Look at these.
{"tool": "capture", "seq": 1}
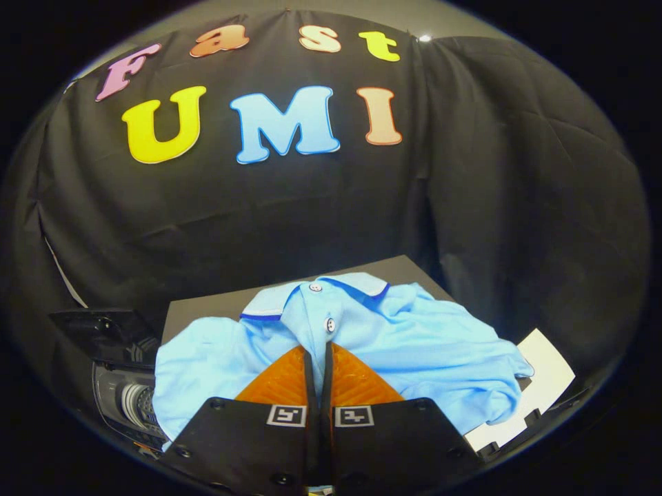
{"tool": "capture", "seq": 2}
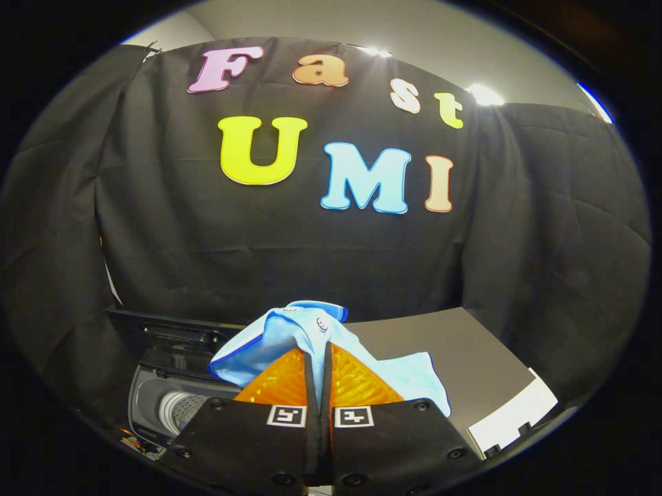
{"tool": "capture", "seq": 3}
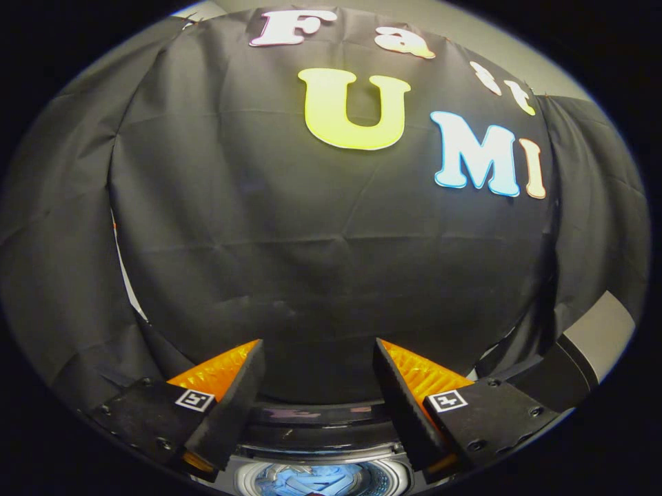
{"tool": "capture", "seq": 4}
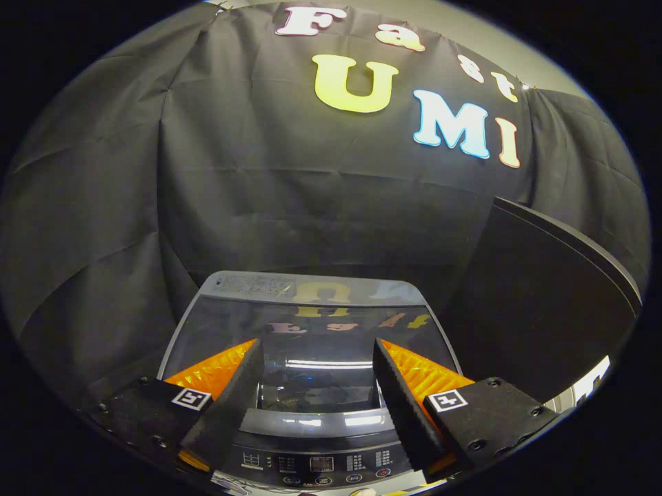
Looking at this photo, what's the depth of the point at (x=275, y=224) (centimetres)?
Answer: 73.5 cm
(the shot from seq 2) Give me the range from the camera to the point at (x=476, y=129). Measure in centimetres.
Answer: 87.0 cm
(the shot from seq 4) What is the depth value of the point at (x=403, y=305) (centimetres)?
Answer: 33.9 cm
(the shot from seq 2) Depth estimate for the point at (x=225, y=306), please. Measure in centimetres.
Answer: 83.9 cm
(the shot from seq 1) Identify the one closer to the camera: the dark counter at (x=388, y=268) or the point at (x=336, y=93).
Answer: the dark counter at (x=388, y=268)
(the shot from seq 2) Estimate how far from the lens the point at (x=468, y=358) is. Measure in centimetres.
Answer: 28.9 cm
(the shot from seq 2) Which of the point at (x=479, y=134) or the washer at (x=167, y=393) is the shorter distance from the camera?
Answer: the washer at (x=167, y=393)
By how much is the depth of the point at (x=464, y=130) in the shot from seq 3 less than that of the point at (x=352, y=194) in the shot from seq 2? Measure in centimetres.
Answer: 31.4 cm
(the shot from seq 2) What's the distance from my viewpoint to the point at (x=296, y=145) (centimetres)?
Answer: 75.3 cm
